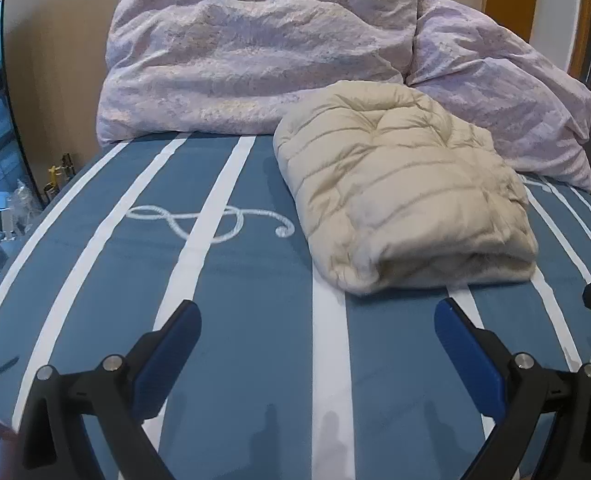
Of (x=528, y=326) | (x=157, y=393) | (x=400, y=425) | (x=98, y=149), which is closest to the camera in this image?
(x=157, y=393)

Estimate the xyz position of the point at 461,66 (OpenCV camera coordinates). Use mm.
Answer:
(305, -323, 390)

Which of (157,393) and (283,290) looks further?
(283,290)

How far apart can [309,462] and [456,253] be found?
0.215 meters

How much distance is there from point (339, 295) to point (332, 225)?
0.064 meters

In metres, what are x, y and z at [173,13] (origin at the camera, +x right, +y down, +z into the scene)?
(-0.247, -0.425, 0.375)

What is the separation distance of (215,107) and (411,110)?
1.093 feet

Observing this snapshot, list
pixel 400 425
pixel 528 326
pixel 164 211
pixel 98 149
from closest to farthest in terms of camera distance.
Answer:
1. pixel 400 425
2. pixel 528 326
3. pixel 164 211
4. pixel 98 149

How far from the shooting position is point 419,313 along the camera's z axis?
9.14 inches

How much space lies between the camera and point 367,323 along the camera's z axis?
0.746 ft

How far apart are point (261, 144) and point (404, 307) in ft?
1.153

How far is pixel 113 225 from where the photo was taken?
11.95 inches

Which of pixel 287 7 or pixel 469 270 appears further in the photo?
pixel 287 7

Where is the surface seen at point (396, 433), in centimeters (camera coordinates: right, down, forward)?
(6.8, 13.9, 15.8)

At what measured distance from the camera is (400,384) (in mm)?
186

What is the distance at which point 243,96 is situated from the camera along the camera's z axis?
45.8 cm

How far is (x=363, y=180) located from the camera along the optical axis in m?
0.245

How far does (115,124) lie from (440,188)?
1.886 feet

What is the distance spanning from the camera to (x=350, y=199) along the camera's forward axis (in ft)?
0.804

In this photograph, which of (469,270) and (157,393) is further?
(469,270)

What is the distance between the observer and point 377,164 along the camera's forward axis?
24.9 centimetres

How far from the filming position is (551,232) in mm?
321

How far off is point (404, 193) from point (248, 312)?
16.4 centimetres
